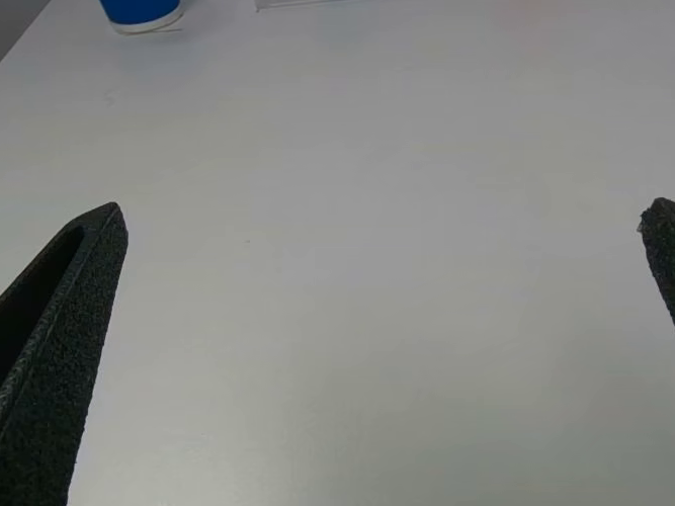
depth of the point at <492, 420>
[centimeters] Number only.
23.1
If you measured straight from the point at <658, 365> to the point at <516, 499> with a ruler, what would you get? [centimeters] Number only.
7.6
Given the point at <167, 446> and the point at <5, 131>, return the one closer to the camera.
point at <167, 446>
I'd like the distance from the camera to the point at <25, 439>. [centimeters] Number only.
8.0
Are the camera and the point at <650, 444> more than 40 cm apart? True or false?
false
Estimate the distance from the camera to the point at <658, 365>. [centimeters] Number only.
23.8
Distance, the point at <5, 131> to the point at <25, 439>? [centimeters] Number only.
39.3
Estimate how far from the lens the point at <516, 499> is. [centimeters] Number only.
21.0
